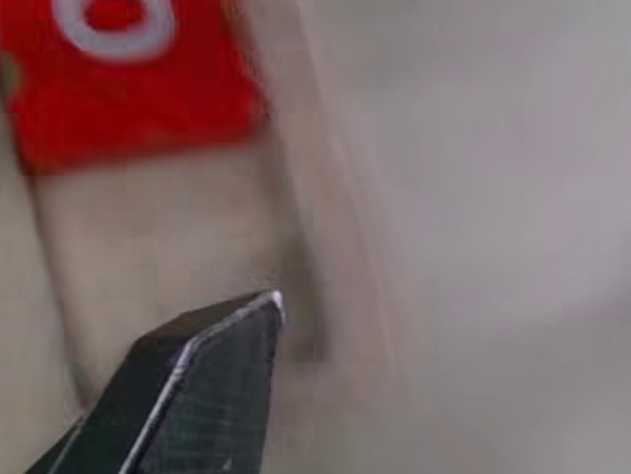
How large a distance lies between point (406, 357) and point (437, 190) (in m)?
0.027

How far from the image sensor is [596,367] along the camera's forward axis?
0.117m

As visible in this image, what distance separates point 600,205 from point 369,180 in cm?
4.1

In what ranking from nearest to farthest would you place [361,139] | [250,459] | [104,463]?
[104,463], [250,459], [361,139]

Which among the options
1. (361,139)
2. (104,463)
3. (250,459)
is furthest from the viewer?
(361,139)

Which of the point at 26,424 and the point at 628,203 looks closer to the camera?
the point at 26,424

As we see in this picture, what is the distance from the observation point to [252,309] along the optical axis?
99 millimetres

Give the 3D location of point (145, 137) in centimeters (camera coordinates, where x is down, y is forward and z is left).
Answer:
(-1.3, 10.9, 2.3)

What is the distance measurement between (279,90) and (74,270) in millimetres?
38

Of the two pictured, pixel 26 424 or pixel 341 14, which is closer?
pixel 26 424

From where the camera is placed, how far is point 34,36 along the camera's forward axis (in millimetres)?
108

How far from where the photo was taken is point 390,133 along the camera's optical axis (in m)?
0.120

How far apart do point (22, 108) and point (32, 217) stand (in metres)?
0.014

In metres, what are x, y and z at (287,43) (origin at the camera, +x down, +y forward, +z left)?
(-0.029, 0.119, 0.004)

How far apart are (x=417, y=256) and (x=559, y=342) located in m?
0.027

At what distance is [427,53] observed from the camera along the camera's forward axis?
12.6 centimetres

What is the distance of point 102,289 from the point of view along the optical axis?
104 millimetres

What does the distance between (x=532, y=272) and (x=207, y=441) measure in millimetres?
64

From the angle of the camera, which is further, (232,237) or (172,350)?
(232,237)

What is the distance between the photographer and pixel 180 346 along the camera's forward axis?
78 mm

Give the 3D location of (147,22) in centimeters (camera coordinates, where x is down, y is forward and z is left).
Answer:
(-3.0, 11.2, 2.3)

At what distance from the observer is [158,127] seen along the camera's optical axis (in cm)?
10.9

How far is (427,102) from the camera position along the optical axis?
0.405 feet
